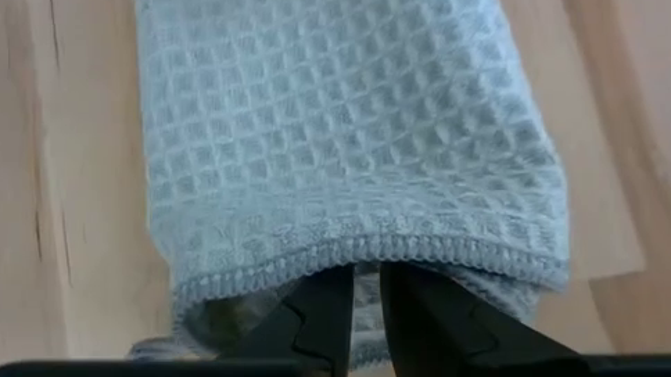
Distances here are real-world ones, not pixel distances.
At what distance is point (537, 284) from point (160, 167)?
0.093 meters

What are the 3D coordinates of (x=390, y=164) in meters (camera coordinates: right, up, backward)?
(0.013, 0.006, -0.105)

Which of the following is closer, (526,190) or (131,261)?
(526,190)

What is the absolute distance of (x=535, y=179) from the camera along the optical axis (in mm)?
93

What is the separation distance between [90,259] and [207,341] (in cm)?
7.5

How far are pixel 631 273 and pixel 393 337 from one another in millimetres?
62

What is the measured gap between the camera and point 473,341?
0.062 m

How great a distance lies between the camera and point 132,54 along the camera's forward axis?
15.8cm

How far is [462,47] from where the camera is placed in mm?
107

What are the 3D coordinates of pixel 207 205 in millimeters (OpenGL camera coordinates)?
(-30, -4, -107)

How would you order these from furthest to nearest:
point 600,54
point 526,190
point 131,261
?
point 131,261, point 600,54, point 526,190

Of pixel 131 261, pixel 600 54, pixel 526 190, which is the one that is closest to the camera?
pixel 526 190

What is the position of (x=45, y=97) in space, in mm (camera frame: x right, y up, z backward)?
(-109, 34, -167)

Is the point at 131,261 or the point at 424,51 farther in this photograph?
the point at 131,261

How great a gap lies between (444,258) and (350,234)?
0.018 metres

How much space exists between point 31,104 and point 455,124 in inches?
6.23

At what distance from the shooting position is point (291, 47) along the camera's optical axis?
125 millimetres

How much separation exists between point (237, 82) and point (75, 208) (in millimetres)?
82

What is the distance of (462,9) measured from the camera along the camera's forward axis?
10.9cm

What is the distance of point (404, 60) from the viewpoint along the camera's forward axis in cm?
11.1

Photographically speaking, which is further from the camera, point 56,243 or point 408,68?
point 56,243

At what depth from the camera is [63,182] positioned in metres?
0.161

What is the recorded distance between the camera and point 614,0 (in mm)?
115
